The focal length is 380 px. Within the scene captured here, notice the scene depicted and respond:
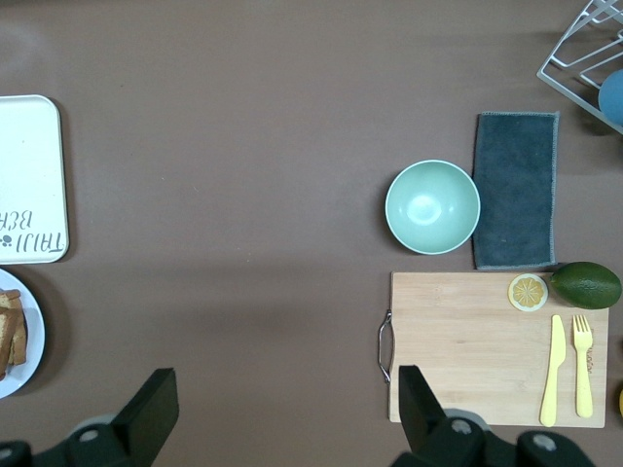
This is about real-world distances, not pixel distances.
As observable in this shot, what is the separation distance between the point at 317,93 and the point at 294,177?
134mm

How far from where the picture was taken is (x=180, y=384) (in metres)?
0.60

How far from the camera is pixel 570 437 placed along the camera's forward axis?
582 mm

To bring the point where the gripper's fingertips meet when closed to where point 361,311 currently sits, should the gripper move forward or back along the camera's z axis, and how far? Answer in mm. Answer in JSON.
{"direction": "forward", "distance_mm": 427}

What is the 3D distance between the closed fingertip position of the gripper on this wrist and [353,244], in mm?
432

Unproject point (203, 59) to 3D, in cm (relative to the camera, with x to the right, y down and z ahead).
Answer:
(-17.2, -27.4, 58.5)

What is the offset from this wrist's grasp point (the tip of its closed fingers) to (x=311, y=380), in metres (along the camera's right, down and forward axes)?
(0.008, 0.172, 0.433)

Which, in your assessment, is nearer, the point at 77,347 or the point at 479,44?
the point at 479,44

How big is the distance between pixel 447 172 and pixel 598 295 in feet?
0.87

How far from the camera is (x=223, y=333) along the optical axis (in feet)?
1.97

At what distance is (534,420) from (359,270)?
0.36m

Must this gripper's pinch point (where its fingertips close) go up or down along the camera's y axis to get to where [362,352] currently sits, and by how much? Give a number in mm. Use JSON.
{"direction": "down", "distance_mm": 126}

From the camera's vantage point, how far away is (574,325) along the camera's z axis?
22.40 inches

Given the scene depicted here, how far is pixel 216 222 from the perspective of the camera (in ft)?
1.95

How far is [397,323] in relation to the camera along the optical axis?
581 mm

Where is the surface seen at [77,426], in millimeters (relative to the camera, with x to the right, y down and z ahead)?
(-388, 315, 613)

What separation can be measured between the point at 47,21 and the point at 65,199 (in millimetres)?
282

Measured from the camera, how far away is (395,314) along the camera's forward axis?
58.1cm

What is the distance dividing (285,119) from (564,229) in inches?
18.20

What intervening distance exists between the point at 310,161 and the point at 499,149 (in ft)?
0.95

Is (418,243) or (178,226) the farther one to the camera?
(178,226)

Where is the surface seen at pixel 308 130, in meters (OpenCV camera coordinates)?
(-0.009, -0.161, 0.583)

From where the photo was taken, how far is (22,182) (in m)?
0.60

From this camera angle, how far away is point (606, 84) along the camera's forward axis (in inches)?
20.11
